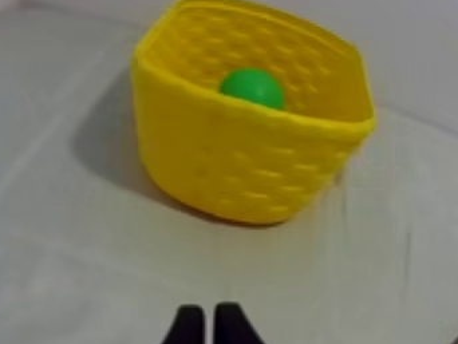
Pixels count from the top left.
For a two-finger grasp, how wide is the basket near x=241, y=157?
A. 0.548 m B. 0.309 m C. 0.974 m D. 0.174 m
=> D
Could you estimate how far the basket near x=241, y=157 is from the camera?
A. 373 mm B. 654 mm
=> A
